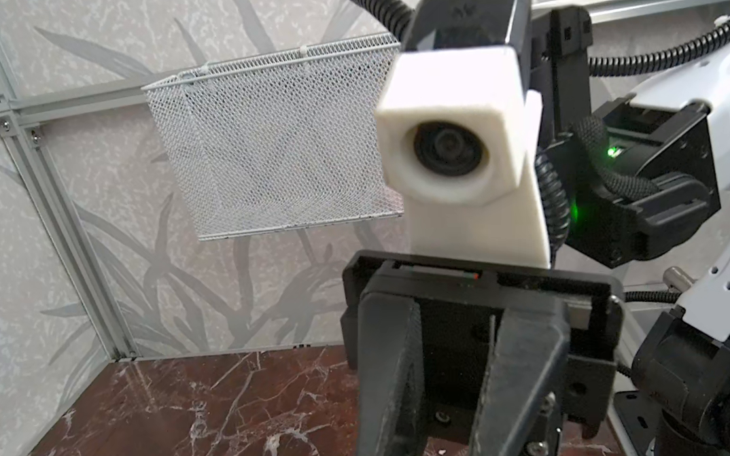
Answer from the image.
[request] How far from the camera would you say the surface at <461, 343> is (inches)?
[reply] Maybe 6.3 inches.
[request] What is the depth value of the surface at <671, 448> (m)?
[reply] Looks like 0.366 metres.
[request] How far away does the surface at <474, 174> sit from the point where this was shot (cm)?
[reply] Looks like 12.6 centimetres.
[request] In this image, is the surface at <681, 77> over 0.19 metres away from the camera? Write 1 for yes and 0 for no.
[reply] 1
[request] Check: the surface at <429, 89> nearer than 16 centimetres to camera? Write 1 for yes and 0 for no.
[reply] 1
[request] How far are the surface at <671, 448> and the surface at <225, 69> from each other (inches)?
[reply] Estimated: 23.4 inches.
